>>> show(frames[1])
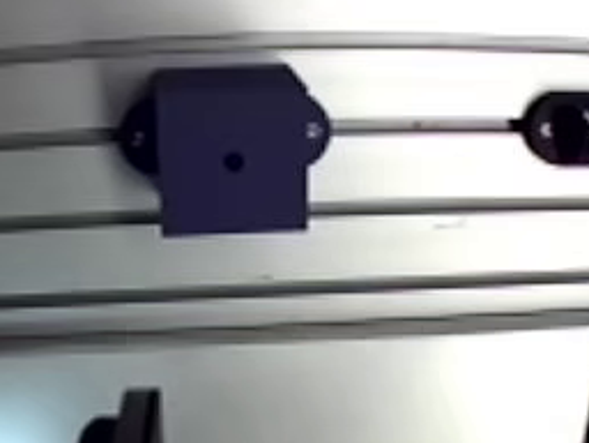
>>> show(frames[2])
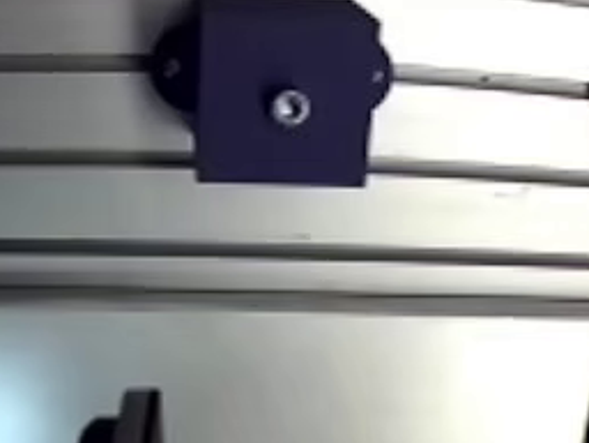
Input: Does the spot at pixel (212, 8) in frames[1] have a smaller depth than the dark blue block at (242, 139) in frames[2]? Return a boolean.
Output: false
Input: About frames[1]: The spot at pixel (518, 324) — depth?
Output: 56.1 centimeters
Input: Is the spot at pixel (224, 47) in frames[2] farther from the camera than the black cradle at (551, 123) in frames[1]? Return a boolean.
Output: false
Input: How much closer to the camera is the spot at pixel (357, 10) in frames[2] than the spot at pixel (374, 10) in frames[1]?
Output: 10.6 centimeters
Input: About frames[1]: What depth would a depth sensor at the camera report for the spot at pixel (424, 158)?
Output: 52.3 centimeters
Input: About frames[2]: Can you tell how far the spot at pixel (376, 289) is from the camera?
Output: 49.0 centimeters
